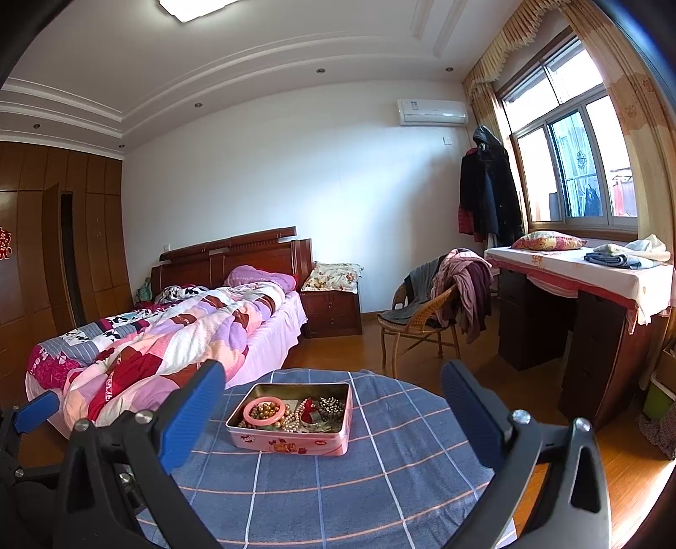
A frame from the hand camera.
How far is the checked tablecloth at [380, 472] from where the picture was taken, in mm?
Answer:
284 millimeters
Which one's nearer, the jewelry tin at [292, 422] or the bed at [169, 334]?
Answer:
the jewelry tin
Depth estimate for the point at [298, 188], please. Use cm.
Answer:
255.2 centimeters
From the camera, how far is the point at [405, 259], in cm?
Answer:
259.2 centimeters
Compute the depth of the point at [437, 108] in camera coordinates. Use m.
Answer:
2.097 meters
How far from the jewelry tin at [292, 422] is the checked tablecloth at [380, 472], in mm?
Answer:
193 millimeters
